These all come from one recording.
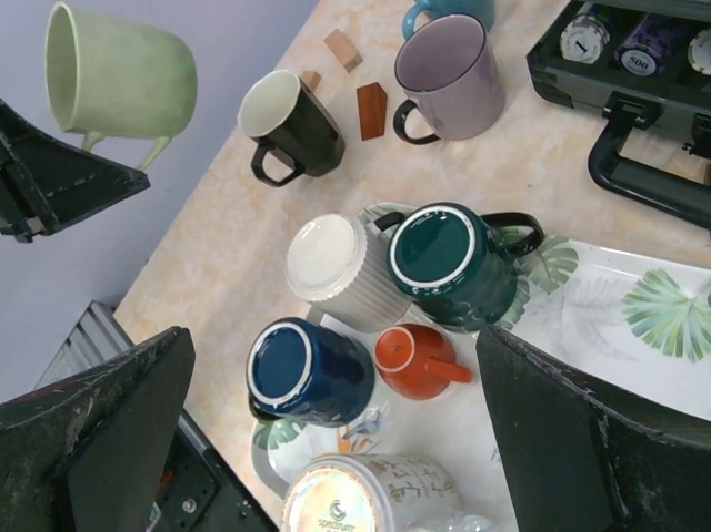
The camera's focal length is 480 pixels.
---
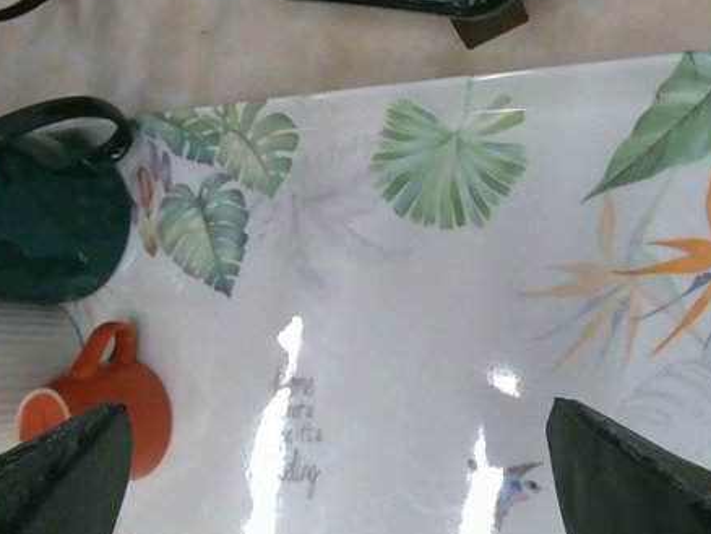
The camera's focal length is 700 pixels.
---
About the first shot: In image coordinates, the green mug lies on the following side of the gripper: left.
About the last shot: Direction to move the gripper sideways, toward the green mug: left.
